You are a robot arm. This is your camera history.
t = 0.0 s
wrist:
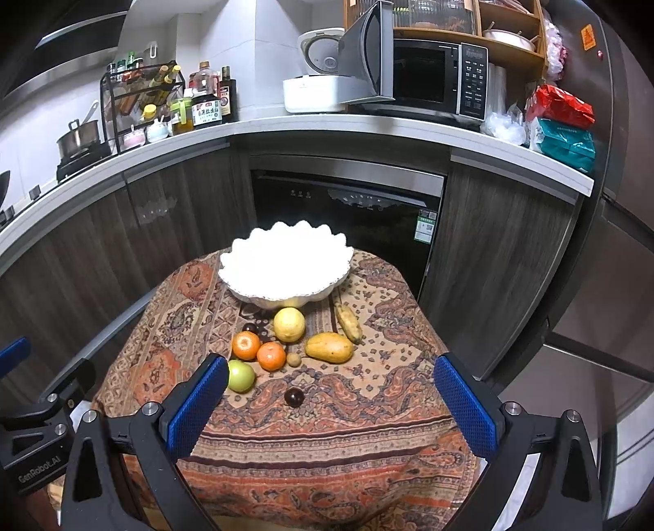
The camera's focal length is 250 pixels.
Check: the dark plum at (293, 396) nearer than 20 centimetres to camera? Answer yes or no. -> No
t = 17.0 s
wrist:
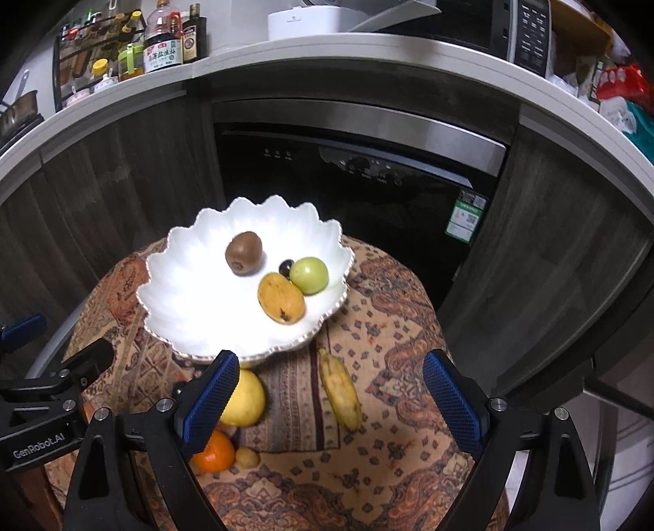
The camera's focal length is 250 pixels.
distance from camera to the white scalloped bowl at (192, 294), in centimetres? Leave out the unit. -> 32.8
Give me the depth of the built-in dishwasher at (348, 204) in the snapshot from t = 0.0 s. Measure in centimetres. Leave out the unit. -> 64.9
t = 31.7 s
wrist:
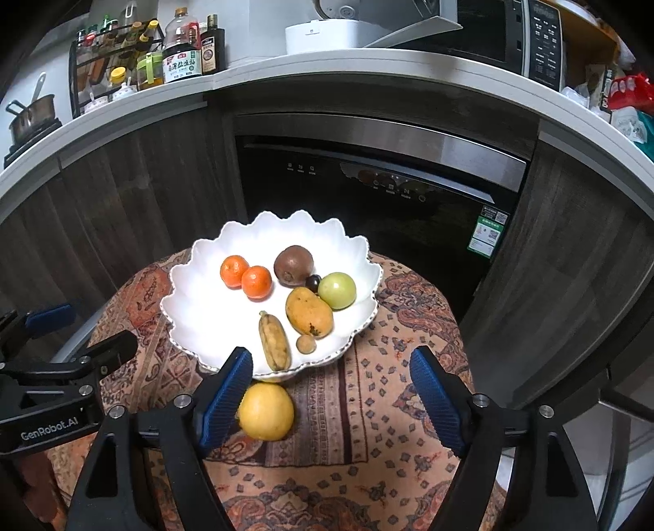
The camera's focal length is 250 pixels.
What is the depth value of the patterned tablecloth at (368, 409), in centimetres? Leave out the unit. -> 24.8
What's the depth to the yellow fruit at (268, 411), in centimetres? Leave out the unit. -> 20.2
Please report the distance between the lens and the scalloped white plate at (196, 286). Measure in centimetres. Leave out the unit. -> 33.5
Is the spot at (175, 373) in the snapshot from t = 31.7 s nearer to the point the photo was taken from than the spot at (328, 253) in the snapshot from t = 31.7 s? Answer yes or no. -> Yes
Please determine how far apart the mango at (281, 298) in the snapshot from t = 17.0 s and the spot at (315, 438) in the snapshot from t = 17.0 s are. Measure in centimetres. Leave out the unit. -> 16.0
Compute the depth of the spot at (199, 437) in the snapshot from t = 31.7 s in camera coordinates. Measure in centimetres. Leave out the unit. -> 6.1
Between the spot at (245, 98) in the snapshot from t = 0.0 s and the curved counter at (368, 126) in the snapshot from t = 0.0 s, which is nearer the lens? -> curved counter at (368, 126) in the snapshot from t = 0.0 s
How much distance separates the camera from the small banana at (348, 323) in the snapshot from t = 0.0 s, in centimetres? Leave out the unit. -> 42.8
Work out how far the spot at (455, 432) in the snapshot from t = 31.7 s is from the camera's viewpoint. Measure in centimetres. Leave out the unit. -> 6.5
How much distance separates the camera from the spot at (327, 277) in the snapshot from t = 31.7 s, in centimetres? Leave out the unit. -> 31.8
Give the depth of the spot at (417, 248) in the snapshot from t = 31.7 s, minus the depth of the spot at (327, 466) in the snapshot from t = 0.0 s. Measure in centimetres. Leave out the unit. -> 18.8
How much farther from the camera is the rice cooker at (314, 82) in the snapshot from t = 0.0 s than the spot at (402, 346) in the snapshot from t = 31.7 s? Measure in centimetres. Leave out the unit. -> 38.0
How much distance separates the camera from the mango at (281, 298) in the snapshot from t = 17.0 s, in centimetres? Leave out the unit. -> 28.9
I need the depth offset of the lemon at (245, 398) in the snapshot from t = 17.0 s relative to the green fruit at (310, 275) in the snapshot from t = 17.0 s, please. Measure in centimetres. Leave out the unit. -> -10.6
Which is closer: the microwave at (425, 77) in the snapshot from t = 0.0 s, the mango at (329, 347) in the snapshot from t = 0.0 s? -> mango
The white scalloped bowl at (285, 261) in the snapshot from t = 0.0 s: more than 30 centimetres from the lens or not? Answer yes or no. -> Yes
